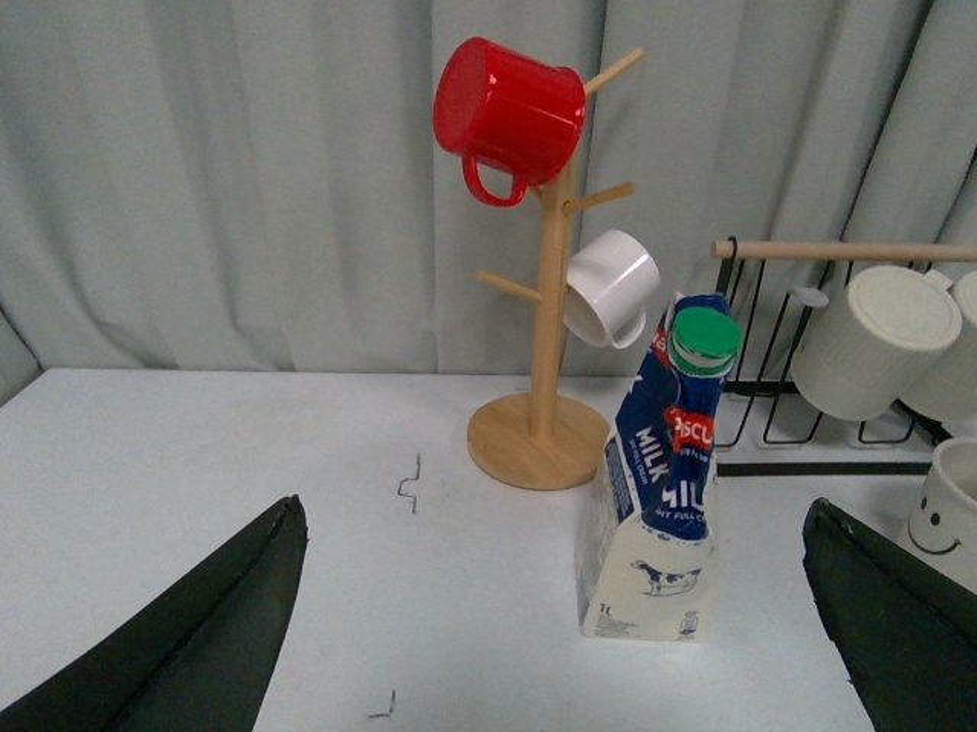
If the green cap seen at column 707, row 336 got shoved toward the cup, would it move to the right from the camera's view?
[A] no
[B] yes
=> [A]
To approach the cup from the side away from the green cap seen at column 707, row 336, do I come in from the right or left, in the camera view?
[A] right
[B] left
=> [B]
